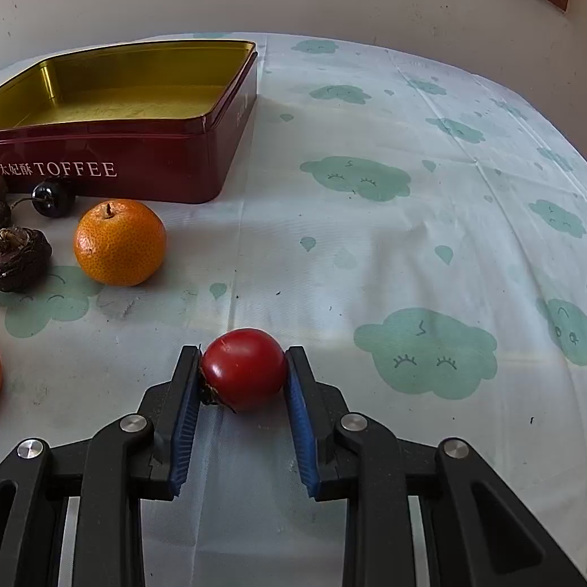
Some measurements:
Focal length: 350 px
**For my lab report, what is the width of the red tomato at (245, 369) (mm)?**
27 millimeters.

